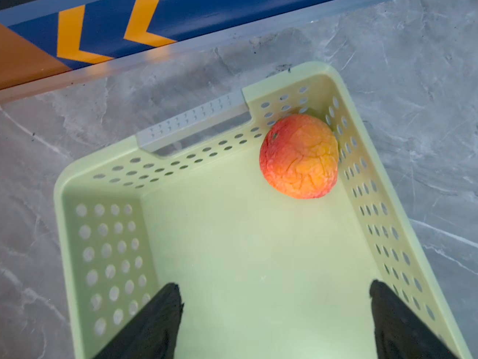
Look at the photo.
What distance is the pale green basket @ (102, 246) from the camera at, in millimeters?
About 186 millimeters
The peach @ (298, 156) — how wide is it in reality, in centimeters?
About 6.3 centimeters
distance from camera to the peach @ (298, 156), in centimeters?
About 17.9 centimeters
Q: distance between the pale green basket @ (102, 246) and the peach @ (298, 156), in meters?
About 0.161 meters
